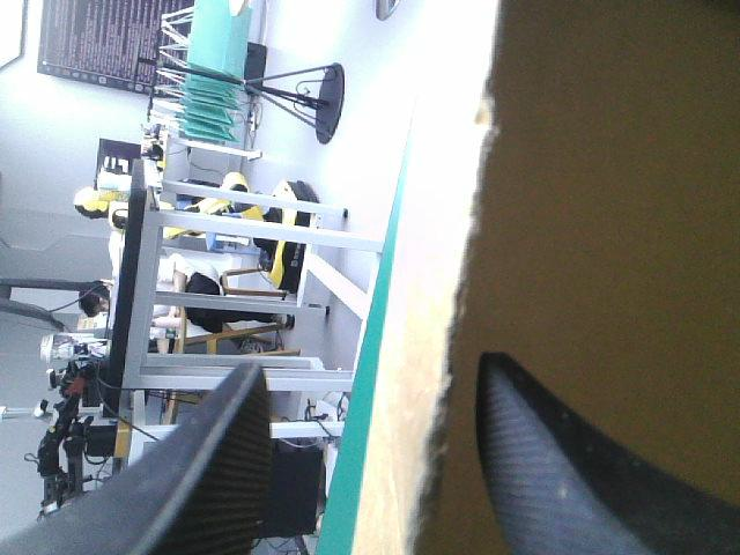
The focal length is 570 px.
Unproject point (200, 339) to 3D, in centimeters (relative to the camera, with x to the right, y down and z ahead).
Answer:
(-101.6, 55.8, 353.3)

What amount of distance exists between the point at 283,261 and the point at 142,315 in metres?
1.69

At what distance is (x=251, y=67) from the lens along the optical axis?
5166 millimetres

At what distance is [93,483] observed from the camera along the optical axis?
7.194ft

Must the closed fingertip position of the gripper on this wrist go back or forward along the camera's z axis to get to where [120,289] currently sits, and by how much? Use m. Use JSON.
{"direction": "forward", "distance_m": 1.733}

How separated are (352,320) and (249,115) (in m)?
3.35

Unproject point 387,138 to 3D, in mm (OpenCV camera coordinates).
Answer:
(106, -527, 2707)

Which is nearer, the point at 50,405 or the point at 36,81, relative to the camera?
the point at 50,405

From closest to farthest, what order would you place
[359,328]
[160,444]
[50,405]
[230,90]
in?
[160,444] < [50,405] < [359,328] < [230,90]

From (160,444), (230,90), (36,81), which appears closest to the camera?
(160,444)

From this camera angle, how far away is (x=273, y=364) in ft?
8.97

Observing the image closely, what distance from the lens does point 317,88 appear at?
12.709ft

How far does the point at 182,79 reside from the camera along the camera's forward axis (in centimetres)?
368.2

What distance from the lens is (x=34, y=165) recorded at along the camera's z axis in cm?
517.8

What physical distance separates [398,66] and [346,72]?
0.75m

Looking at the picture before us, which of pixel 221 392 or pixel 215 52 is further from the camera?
pixel 215 52

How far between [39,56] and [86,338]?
14.030ft

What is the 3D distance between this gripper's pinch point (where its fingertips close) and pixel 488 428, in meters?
0.03

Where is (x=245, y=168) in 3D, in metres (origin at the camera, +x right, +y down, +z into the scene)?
(-1.162, -0.786, 5.553)

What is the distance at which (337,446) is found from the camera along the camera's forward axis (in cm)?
225.9

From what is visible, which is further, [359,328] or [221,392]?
[359,328]

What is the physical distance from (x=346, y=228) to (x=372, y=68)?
2.793 feet

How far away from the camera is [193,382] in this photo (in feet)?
6.44

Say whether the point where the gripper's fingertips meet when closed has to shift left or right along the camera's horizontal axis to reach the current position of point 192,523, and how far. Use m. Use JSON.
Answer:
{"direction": "left", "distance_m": 0.024}

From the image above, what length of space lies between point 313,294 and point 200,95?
148.4 cm

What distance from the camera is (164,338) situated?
3.53m

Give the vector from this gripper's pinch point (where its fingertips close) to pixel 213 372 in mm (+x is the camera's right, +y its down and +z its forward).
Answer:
(-544, 411, 1926)
